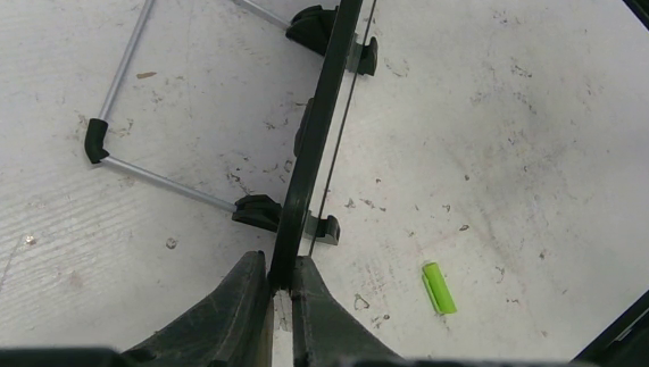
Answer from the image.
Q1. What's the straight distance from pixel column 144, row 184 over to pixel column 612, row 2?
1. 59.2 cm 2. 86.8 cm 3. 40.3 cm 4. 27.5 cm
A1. 1

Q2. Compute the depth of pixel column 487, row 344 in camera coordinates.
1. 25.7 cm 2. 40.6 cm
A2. 2

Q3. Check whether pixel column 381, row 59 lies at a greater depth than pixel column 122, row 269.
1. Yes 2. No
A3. 1

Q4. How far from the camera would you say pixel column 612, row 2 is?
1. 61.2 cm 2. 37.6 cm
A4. 1

